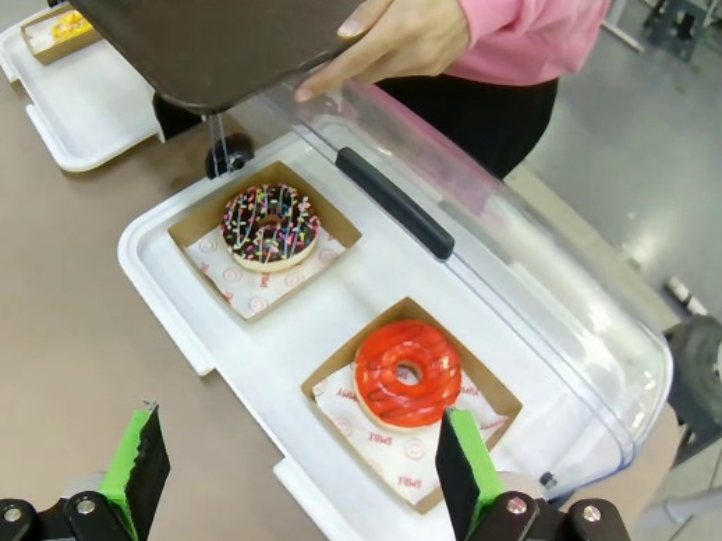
> narrower than 20 centimetres, the sprinkled donut seen at (269, 222)?
Yes.
> For this image, determine the depth of the red glazed donut seen at (416, 346).
40.8 centimetres.
> nearer the camera? the sprinkled donut seen at (269, 222) or the white tray seen at (89, 110)
The sprinkled donut.
